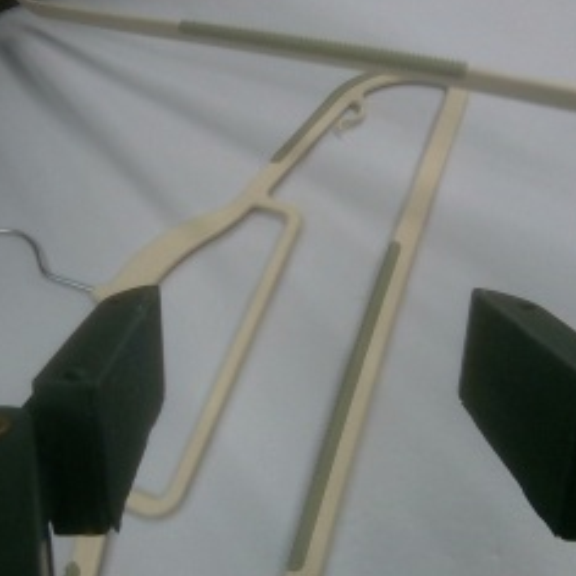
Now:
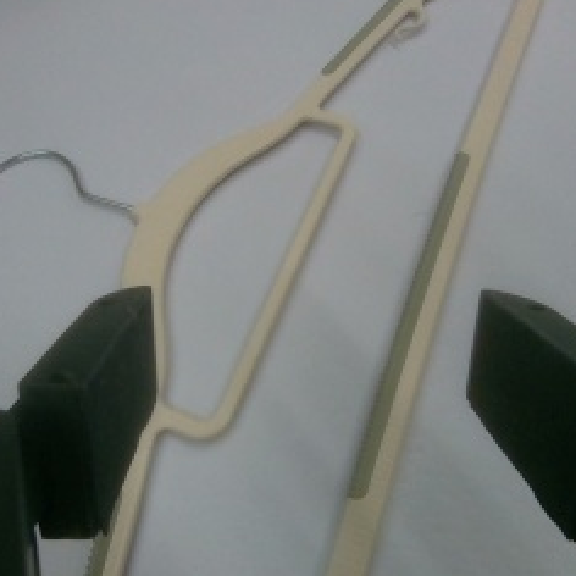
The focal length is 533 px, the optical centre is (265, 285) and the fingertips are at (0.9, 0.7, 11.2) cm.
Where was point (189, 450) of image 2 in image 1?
[143, 527]
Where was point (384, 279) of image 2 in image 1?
[324, 359]
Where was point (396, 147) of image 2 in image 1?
[337, 234]
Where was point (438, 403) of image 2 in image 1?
[369, 478]
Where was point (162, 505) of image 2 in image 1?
out of view
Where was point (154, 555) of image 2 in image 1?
out of view
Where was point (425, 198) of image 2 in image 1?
[362, 284]
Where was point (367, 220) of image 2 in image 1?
[309, 303]
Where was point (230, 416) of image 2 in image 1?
[182, 493]
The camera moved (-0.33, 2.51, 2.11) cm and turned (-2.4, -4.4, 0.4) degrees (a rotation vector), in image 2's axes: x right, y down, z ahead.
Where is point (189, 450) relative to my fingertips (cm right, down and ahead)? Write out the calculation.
Match in image 1: (143, 527)
Lens distortion: small
With the camera's turn undone = (143, 527) rotated by (2.4, 4.4, -0.4) degrees = (189, 498)
Shift in y = 498 - 450 = 48 px
Pixels from centre = 498 - 285 = 213 px
Depth = (focal length * move down - pixels from centre * move ahead) / shift = (533 * 2.51 - 213 * 2.11) / 48 = (1337.83 - 449.43) / 48 = 888.4 / 48 = 18.5 cm
Right of the camera = (x - centre x) * depth / focal length = (189 - 265) * 18.5 / 533 = -2.6 cm
Down from the camera = (y - centre y) * depth / focal length = (450 - 285) * 18.5 / 533 = 5.7 cm
Offset = (right, down, depth) - fingertips = (-2.6, 5.7, 18.5) - (0.9, 0.7, 11.2) = (-3.5, 5.0, 7.3) cm
Would the fingertips close on that exact spot? no
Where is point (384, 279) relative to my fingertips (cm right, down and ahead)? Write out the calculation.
Match in image 1: (324, 359)
Lens distortion: small
With the camera's turn undone = (324, 359) rotated by (2.4, 4.4, -0.4) degrees = (366, 337)
Shift in y = 337 - 279 = 58 px
Pixels from centre = 337 - 285 = 52 px
Depth = (focal length * move down - pixels from centre * move ahead) / shift = (533 * 2.51 - 52 * 2.11) / 58 = (1337.83 - 109.72) / 58 = 1228.11 / 58 = 21.2 cm
Right of the camera = (x - centre x) * depth / focal length = (384 - 265) * 21.2 / 533 = 4.7 cm
Down from the camera = (y - centre y) * depth / focal length = (279 - 285) * 21.2 / 533 = -0.2 cm
Offset = (right, down, depth) - fingertips = (4.7, -0.2, 21.2) - (0.9, 0.7, 11.2) = (3.8, -0.9, 10.0) cm
Would the fingertips close on that exact spot? no
